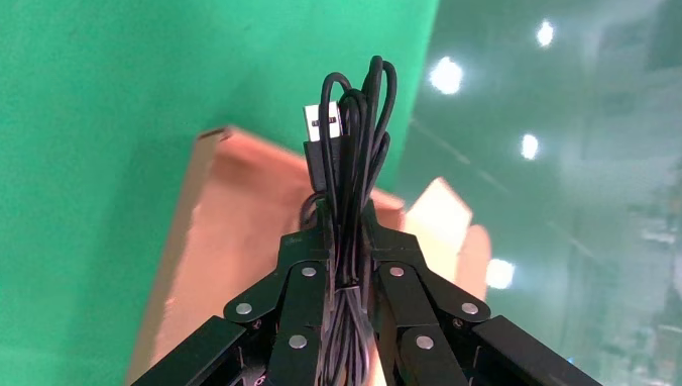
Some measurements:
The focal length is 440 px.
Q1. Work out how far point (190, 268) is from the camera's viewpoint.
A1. Looks like 29.6 cm.

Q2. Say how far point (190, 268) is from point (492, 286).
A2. 39.6 cm

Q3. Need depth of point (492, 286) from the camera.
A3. Estimated at 55.4 cm.

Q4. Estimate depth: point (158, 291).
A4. It's 27.3 cm away.

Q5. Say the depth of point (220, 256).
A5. Looks like 31.1 cm.

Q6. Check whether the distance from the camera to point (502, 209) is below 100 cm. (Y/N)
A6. Y

